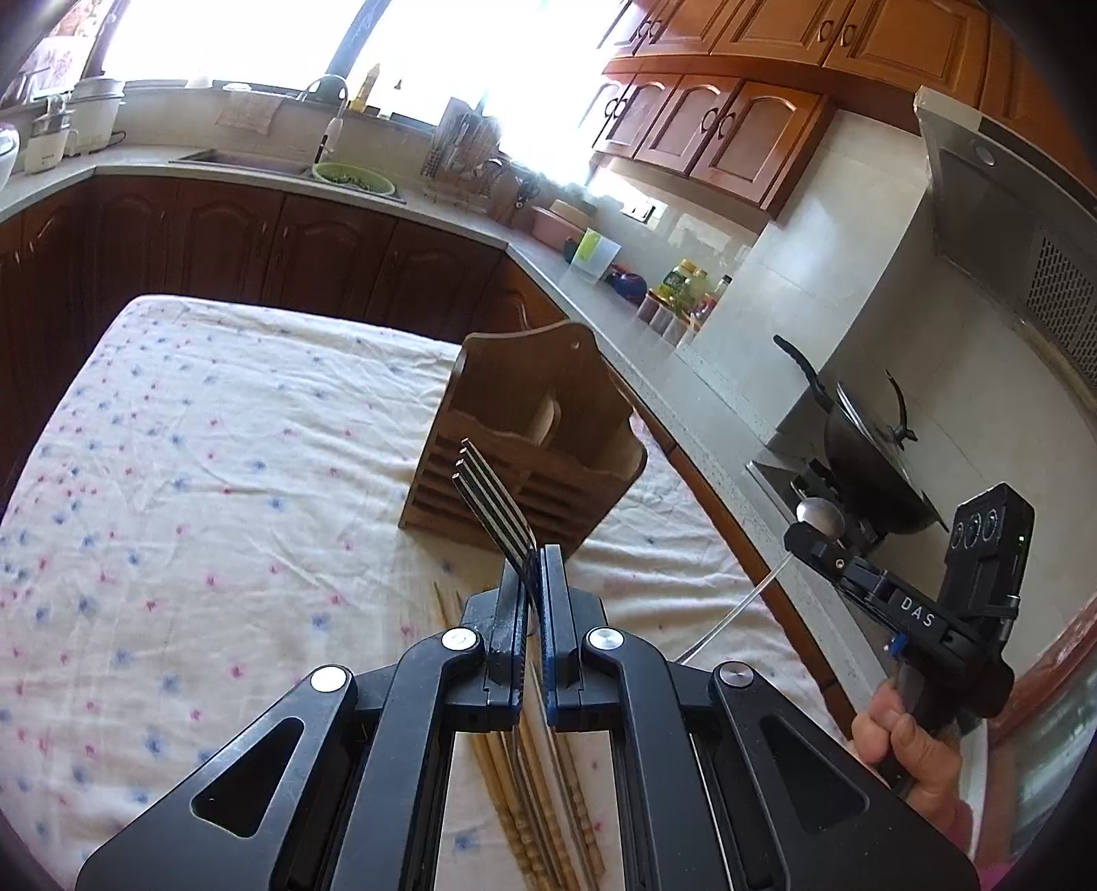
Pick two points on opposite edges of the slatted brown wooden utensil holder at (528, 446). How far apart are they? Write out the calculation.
Actual size ≈ 14.6 cm
Opposite edges: (438, 407), (641, 474)
Apparent size = sqrt((641 - 438)^2 + (474 - 407)^2) = 214 px
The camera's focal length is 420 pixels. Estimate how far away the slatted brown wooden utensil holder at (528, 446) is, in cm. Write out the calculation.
Distance from the camera = focal length * actual size / apparent size = 420 * 14.6 / 214 = 28.7 cm
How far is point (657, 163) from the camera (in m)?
1.057
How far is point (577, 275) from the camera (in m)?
1.278
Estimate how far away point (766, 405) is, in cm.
82.4
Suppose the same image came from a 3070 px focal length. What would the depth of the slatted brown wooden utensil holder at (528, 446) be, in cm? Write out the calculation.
Distance from the camera = focal length * actual size / apparent size = 3070 * 14.6 / 214 = 209.4 cm
